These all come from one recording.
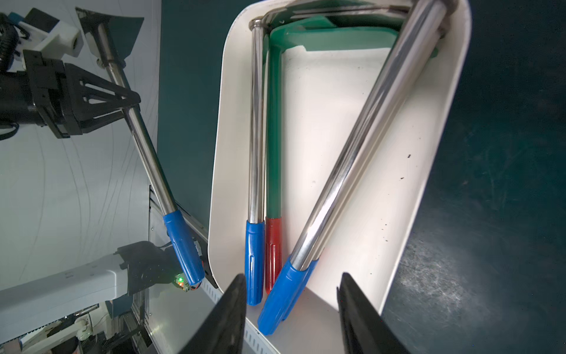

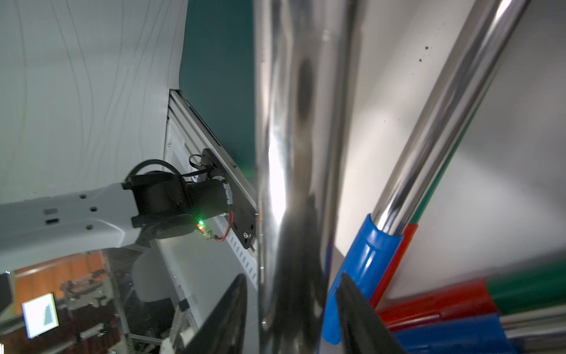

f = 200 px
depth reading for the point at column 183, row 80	0.436 m
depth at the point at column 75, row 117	0.385 m
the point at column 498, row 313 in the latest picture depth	0.130 m
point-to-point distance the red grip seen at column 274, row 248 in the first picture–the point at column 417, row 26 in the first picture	0.274 m
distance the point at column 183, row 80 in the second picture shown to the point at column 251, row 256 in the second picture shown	0.376 m
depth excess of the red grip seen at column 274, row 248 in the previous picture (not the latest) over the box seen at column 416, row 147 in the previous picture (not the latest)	0.088 m
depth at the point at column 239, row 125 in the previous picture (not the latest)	0.296 m
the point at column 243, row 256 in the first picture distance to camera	0.362 m
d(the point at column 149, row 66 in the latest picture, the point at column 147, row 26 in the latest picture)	0.067 m
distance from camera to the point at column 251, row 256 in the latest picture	0.343 m
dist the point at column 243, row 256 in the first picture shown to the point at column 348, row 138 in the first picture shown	0.286 m
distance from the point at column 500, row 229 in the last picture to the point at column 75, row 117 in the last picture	0.629 m
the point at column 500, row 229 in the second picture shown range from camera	0.138 m
